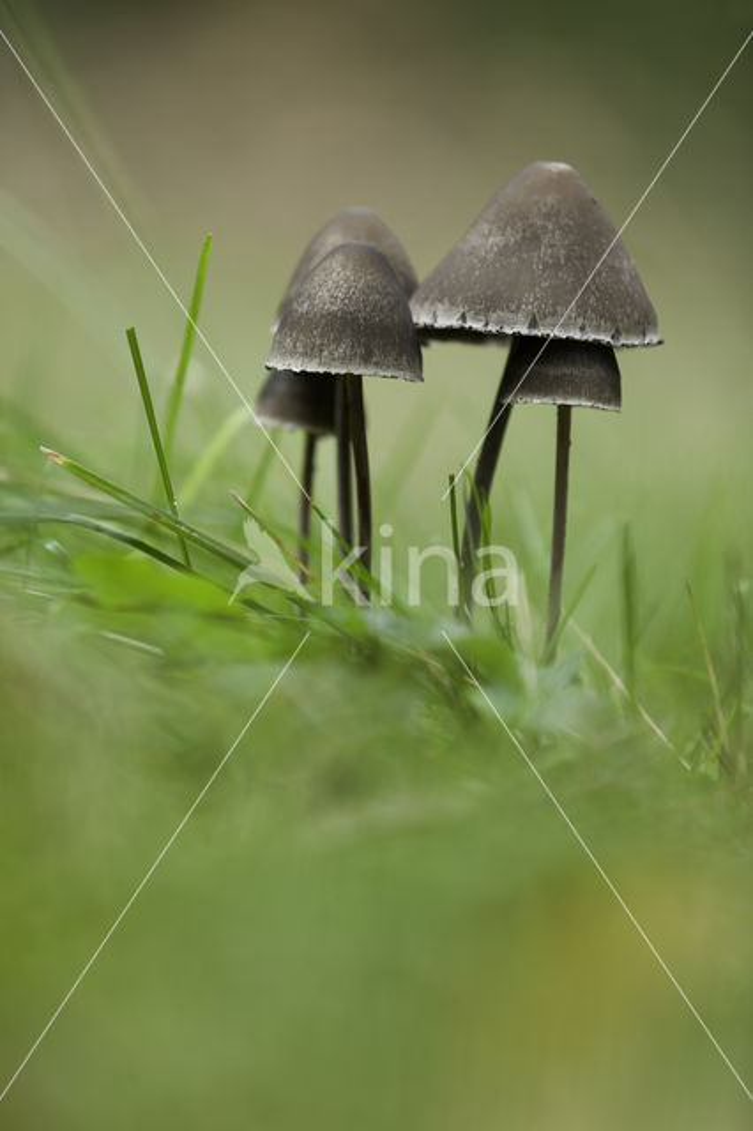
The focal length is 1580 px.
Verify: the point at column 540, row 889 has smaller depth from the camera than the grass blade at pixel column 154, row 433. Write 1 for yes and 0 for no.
1
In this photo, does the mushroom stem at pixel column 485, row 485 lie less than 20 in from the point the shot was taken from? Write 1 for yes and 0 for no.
1
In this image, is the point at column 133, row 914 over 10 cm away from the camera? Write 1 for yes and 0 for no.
1
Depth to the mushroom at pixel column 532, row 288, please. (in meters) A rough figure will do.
0.25 m.
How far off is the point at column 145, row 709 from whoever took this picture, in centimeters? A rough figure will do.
21 cm.
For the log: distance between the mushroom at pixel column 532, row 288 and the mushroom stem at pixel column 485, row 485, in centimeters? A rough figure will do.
4 cm.
